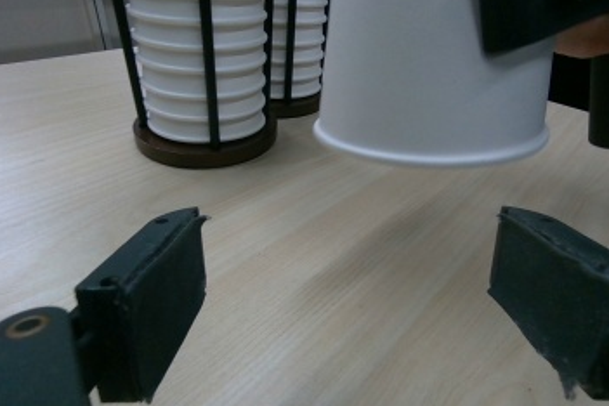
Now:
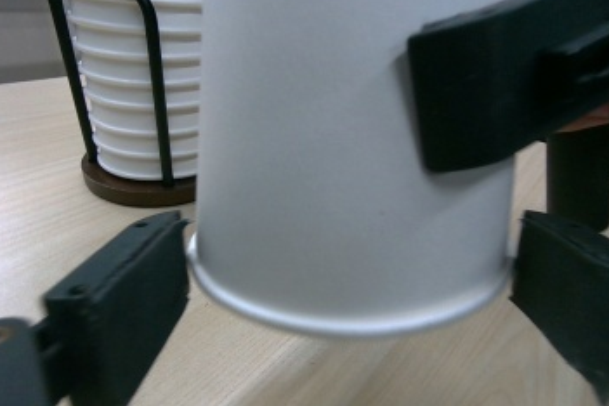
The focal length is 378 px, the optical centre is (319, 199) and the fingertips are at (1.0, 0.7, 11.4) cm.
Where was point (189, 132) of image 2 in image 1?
[236, 97]
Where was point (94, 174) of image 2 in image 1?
[146, 137]
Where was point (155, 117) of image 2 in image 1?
[205, 81]
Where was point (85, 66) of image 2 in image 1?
[138, 33]
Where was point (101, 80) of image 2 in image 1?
[152, 46]
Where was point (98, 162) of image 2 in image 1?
[148, 127]
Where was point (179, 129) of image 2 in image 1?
[228, 92]
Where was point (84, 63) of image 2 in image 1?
[136, 30]
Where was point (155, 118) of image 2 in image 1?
[205, 83]
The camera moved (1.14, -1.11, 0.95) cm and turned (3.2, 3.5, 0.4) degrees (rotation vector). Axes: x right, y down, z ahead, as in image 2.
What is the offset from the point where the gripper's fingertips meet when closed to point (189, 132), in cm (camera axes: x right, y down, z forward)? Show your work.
Same point in image 1: (236, 97)
Lens distortion: small
Corrected for the turn = (236, 97) rotated by (-3.2, -3.5, -0.4) degrees = (212, 119)
Disparity in x = 212 - 189 = 23 px
Pixels from centre = 212 - 319 = -107 px
Depth = (focal length * move right - pixels from centre * move ahead) / disparity = (378 * 1.14 - (-107) * 0.95) / 23 = (430.92 - (-101.65)) / 23 = 532.57 / 23 = 23.2 cm
Right of the camera = (x - centre x) * depth / focal length = (189 - 319) * 23.2 / 378 = -8.0 cm
Down from the camera = (y - centre y) * depth / focal length = (132 - 199) * 23.2 / 378 = -4.1 cm
From the fingertips = (right, down, depth) - fingertips = (-8.0, -4.1, 23.2) - (1.0, 0.7, 11.4) = (-9.0, -4.8, 11.8) cm
Would closing now pinch that exact spot? no
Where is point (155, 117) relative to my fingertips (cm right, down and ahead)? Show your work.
Same point in image 1: (205, 81)
Lens distortion: small
Corrected for the turn = (205, 81) rotated by (-3.2, -3.5, -0.4) degrees = (181, 103)
Disparity in x = 181 - 155 = 26 px
Pixels from centre = 181 - 319 = -138 px
Depth = (focal length * move right - pixels from centre * move ahead) / disparity = (378 * 1.14 - (-138) * 0.95) / 26 = (430.92 - (-131.1)) / 26 = 562.02 / 26 = 21.6 cm
Right of the camera = (x - centre x) * depth / focal length = (155 - 319) * 21.6 / 378 = -9.4 cm
Down from the camera = (y - centre y) * depth / focal length = (117 - 199) * 21.6 / 378 = -4.7 cm
From the fingertips = (right, down, depth) - fingertips = (-9.4, -4.7, 21.6) - (1.0, 0.7, 11.4) = (-10.4, -5.4, 10.2) cm
Would closing now pinch that exact spot? no
